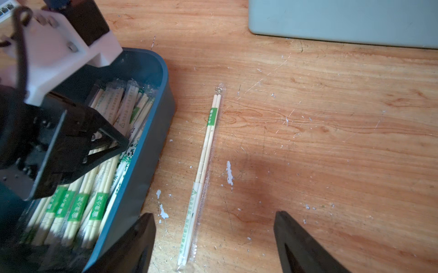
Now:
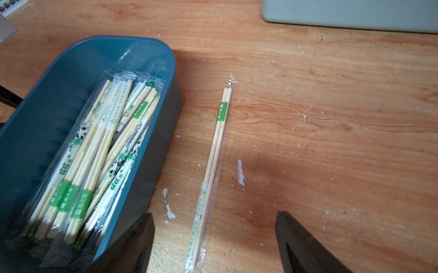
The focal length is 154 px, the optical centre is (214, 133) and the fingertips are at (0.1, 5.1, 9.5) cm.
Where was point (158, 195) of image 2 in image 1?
[152, 197]
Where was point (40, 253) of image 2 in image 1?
[39, 259]
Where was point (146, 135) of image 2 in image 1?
[140, 138]
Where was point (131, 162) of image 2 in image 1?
[125, 164]
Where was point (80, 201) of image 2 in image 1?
[77, 205]
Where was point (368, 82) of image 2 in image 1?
[342, 89]
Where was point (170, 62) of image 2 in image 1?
[163, 70]
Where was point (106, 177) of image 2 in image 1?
[101, 180]
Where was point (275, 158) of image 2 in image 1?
[261, 158]
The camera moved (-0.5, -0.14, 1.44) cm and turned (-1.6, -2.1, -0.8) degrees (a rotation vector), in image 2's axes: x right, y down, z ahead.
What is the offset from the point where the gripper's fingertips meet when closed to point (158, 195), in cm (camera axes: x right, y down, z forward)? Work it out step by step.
Same point in image 1: (152, 197)
Lens distortion: small
Without the rotation = (152, 197) rotated by (1.6, 2.1, 0.8) degrees = (158, 190)
Parallax in y = 190 - 195 = -5 px, too small to triangulate
Depth by eye ≈ 17.9 cm
Right of the camera ≈ -6.5 cm
Down from the camera ≈ 6.8 cm
From the fingertips = (right, down, depth) - fingertips = (-6.5, 6.8, 17.9) - (0.1, 5.1, 9.5) = (-6.6, 1.7, 8.4) cm
Between the fingers? no
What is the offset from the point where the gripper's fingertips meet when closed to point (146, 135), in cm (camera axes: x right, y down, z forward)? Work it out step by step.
Same point in image 1: (140, 138)
Lens distortion: small
Without the rotation = (140, 138) rotated by (1.6, 2.1, 0.8) degrees = (147, 133)
Parallax in y = 133 - 135 = -2 px, too small to triangulate
Depth by eye ≈ 14.2 cm
Right of the camera = (x - centre x) * depth / focal length = (146 - 214) * 14.2 / 154 = -6.3 cm
Down from the camera = (y - centre y) * depth / focal length = (135 - 133) * 14.2 / 154 = 0.2 cm
From the fingertips = (right, down, depth) - fingertips = (-6.3, 0.2, 14.2) - (0.1, 5.1, 9.5) = (-6.4, -4.9, 4.7) cm
Between the fingers? no
